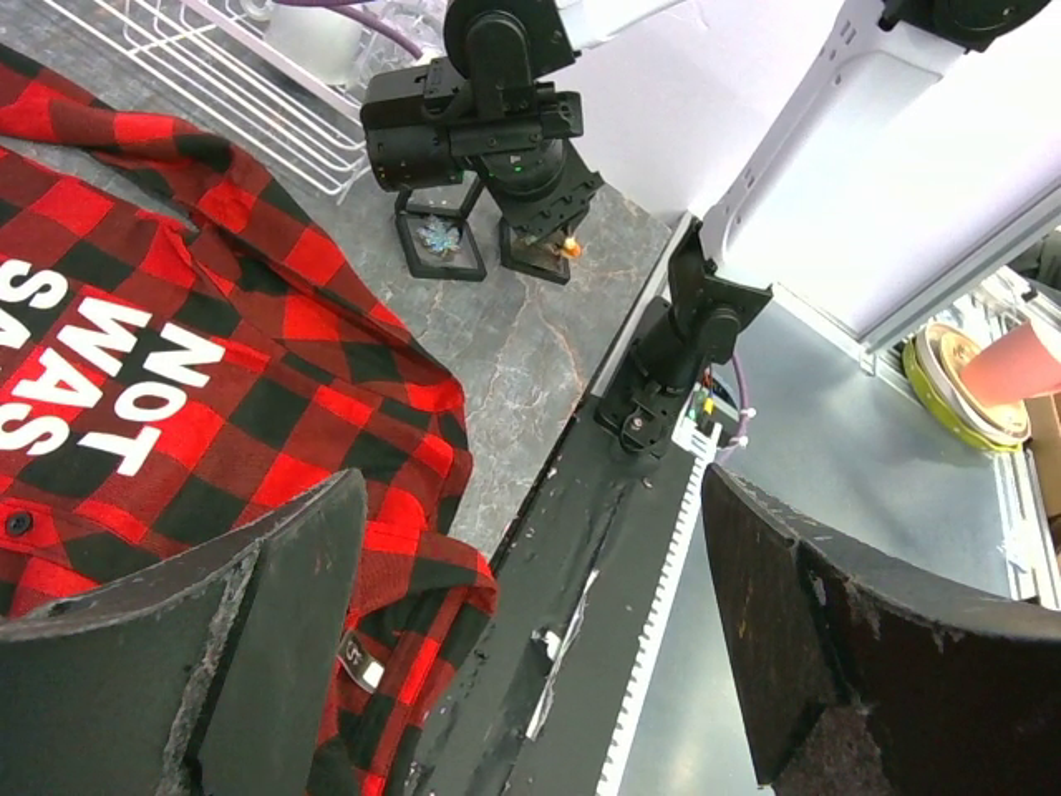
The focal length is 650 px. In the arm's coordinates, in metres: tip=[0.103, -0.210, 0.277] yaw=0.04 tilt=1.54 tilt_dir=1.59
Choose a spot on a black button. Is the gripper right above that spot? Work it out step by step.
Black button: at (20, 523)
Going straight down, the gripper lands at: (325, 716)
Offset right in the picture ≈ -0.167 m
Offset up in the picture ≈ 0.073 m
Picture right, in the arm's axes = (cos(yaw), sin(yaw)) = (cos(0.04), sin(0.04)) = (0.999, 0.040)
Picture up, in the arm's axes = (-sin(yaw), cos(yaw)) = (-0.040, 0.999)
Move = offset right * picture right + offset up * picture up = -0.167 * (0.999, 0.040) + 0.073 * (-0.040, 0.999) = (-0.170, 0.066) m
Goal = tip + move = (0.103, -0.210) + (-0.170, 0.066) = (-0.067, -0.144) m
Length of the move = sqrt((-0.170)^2 + 0.066^2) = 0.182 m
Lined up (within 0.02 m)? 0.182 >= 0.02, so no
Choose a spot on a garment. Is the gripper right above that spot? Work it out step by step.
Garment: at (211, 365)
Going straight down, the gripper lands at: (325, 716)
Offset right in the picture ≈ -0.111 m
Offset up in the picture ≈ 0.191 m
Picture right, in the arm's axes = (cos(yaw), sin(yaw)) = (cos(0.04), sin(0.04)) = (0.999, 0.040)
Picture up, in the arm's axes = (-sin(yaw), cos(yaw)) = (-0.040, 0.999)
Move = offset right * picture right + offset up * picture up = -0.111 * (0.999, 0.040) + 0.191 * (-0.040, 0.999) = (-0.119, 0.186) m
Goal = tip + move = (0.103, -0.210) + (-0.119, 0.186) = (-0.016, -0.024) m
Length of the move = sqrt((-0.119)^2 + 0.186^2) = 0.221 m
Lined up (within 0.02 m)? 0.221 >= 0.02, so no
